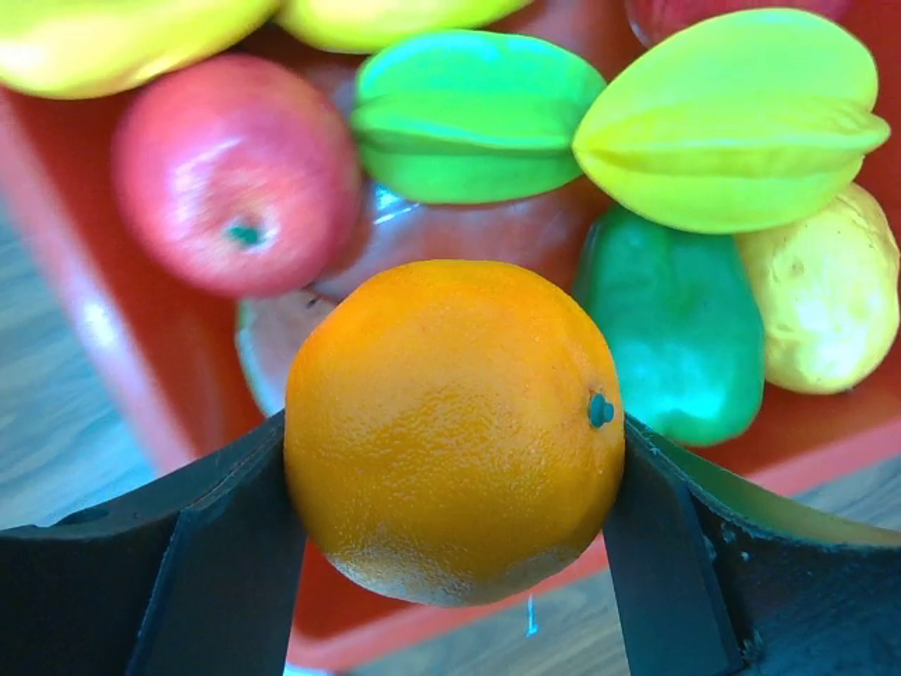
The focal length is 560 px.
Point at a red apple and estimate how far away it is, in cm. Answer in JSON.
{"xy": [235, 168], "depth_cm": 15.4}
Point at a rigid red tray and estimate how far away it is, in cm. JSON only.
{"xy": [155, 334], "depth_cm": 17.5}
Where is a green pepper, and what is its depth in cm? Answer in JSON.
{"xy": [665, 292], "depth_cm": 18.2}
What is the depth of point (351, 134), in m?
0.19
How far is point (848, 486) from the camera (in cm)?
28.3
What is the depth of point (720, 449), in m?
0.20
